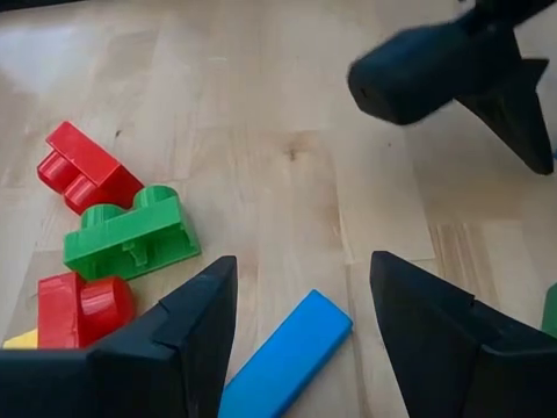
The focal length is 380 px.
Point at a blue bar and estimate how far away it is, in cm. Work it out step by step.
Pixel: (284, 360)
Endpoints: (260, 346), (305, 386)
Span in pixels = sqrt((305 - 260)^2 + (386 - 346)^2) = 60 px
Real span ≈ 2.6 cm
Distance from the camera = focal length * real span / span in pixels = 380 * 2.6 / 60 = 16.5 cm
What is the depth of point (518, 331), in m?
0.062
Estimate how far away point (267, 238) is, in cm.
21.4
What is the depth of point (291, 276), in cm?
20.0
